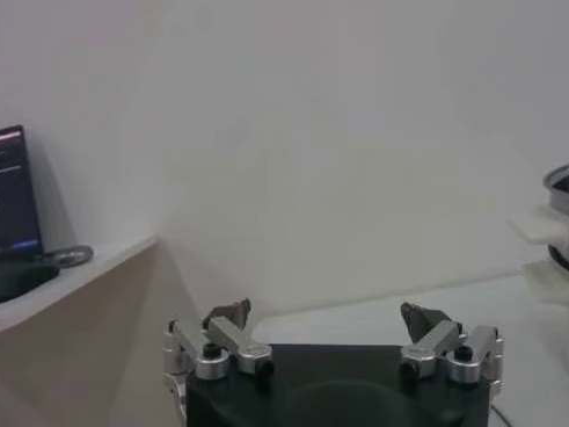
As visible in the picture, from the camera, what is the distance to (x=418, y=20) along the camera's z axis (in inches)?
23.96

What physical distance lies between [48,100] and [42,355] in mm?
564

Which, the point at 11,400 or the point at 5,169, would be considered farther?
the point at 11,400

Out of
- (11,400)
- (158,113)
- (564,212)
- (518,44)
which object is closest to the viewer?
(564,212)

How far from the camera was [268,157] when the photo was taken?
2.293ft

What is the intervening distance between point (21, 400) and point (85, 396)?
0.174m

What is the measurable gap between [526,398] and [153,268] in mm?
668

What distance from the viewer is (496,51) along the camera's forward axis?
59.5 cm

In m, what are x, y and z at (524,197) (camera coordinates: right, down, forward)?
(0.413, -0.027, 0.627)

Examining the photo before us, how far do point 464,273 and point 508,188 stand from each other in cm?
16.6

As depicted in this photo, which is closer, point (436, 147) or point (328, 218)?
point (436, 147)

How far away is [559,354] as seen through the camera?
1.367 ft

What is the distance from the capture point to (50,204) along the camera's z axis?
80.7 centimetres

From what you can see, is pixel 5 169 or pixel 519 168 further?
pixel 5 169

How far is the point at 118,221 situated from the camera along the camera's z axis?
78.4 centimetres

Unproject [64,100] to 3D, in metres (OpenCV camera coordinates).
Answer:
(-0.417, -0.214, 0.756)

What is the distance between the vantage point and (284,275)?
737 millimetres

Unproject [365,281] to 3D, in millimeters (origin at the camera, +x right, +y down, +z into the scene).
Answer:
(153, 127, 706)

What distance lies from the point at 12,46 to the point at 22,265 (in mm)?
465

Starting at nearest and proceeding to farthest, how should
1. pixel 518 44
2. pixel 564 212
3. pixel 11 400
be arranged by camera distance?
1. pixel 564 212
2. pixel 518 44
3. pixel 11 400

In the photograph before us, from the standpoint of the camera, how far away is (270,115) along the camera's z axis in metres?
0.684

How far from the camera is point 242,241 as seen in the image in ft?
2.430

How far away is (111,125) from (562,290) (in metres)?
0.752
